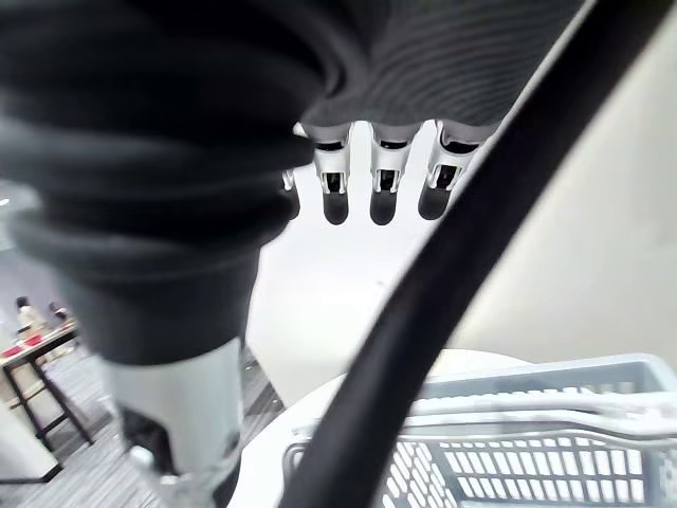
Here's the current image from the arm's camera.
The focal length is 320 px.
How much farther into the scene does pixel (186, 287) lie than pixel (234, 198)?
1.1 inches.
Please determine how far apart pixel (234, 198) and pixel (102, 232) are.
1.1 inches.
Tell me the distance between pixel (276, 155) and pixel (46, 247).
2.7 inches.
Estimate how far from the lens pixel (31, 187) is.
3.2 inches.
Which is closer to where the photo was taken from, pixel (276, 155) or pixel (103, 284)?
Pixel (276, 155).
How far into the scene is pixel (46, 247), counting from the camera?
3.3 inches.
Measure how far pixel (186, 287) and pixel (31, 187) are from each other.
1.8 inches.
